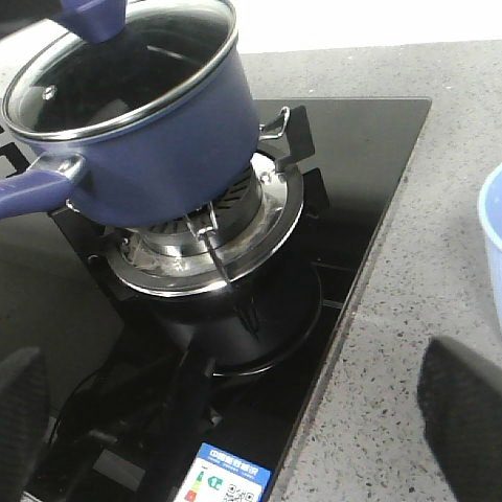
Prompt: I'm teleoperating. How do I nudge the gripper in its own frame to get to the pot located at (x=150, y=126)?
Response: It's 4.8 centimetres to the left, 2.9 centimetres up and 20.0 centimetres forward.

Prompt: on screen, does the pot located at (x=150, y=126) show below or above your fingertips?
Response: In the camera image, the pot located at (x=150, y=126) is above the fingertips.

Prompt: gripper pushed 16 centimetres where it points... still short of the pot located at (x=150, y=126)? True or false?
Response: True

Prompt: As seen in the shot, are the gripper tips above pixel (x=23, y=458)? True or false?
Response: True.

